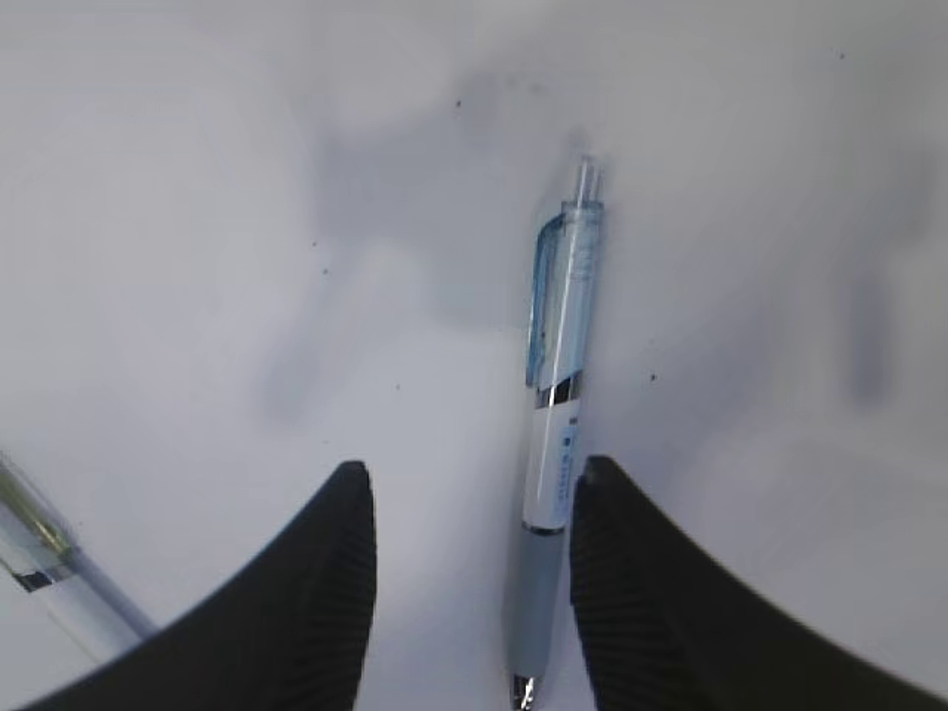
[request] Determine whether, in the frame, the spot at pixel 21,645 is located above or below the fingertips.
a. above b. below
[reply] b
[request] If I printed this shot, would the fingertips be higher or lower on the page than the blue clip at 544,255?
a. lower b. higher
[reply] a
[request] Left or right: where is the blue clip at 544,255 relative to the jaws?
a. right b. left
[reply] a
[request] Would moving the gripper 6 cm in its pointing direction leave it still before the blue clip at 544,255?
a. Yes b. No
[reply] a
